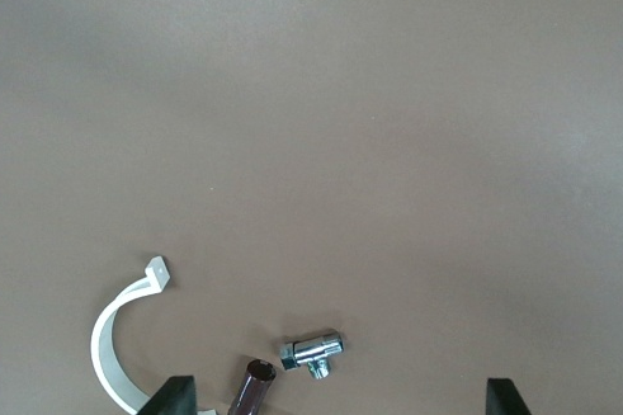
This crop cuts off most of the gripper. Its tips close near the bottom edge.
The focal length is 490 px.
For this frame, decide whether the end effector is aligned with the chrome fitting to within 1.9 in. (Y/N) N
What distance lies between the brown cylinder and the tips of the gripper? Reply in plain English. Distance from the fingertips to the brown cylinder: 13 in.
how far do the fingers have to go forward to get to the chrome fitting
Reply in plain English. Only counting the approach direction, the chrome fitting is forward of the fingertip plane by 11 in.
